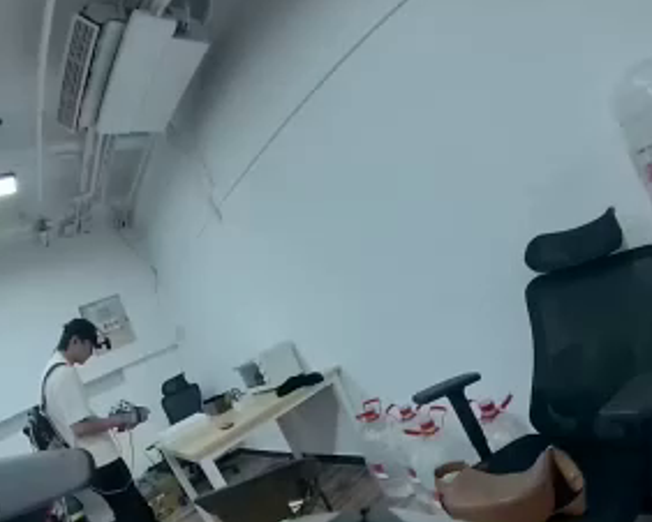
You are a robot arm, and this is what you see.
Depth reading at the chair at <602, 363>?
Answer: roughly 32.0 inches
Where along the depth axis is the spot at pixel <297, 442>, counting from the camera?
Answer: roughly 101.3 inches
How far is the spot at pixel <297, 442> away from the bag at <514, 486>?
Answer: roughly 91.0 inches
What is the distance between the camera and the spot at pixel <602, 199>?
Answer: roughly 38.3 inches
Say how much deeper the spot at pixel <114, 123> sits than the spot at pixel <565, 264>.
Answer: roughly 49.4 inches
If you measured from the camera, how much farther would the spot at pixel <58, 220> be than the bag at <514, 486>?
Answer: roughly 103.6 inches
